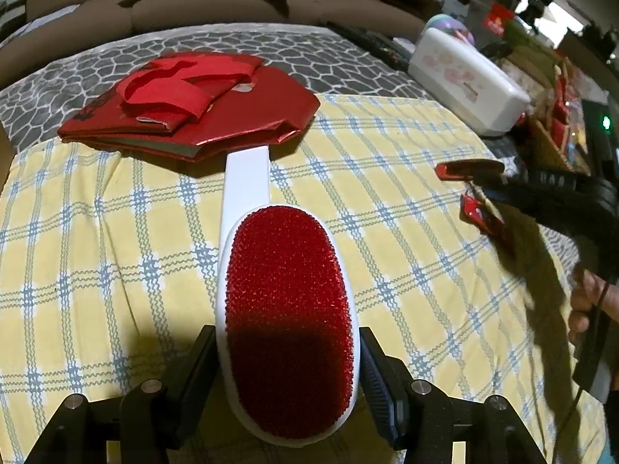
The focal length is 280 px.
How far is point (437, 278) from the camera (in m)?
0.16
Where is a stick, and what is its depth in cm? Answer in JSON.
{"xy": [466, 168], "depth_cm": 20.3}
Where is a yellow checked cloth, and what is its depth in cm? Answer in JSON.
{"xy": [85, 263], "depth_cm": 12.0}
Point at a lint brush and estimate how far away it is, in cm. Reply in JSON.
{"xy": [284, 286], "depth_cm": 11.1}
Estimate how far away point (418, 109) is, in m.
0.27
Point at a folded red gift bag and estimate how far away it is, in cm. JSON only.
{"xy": [198, 100], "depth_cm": 14.0}
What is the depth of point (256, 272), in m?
0.11
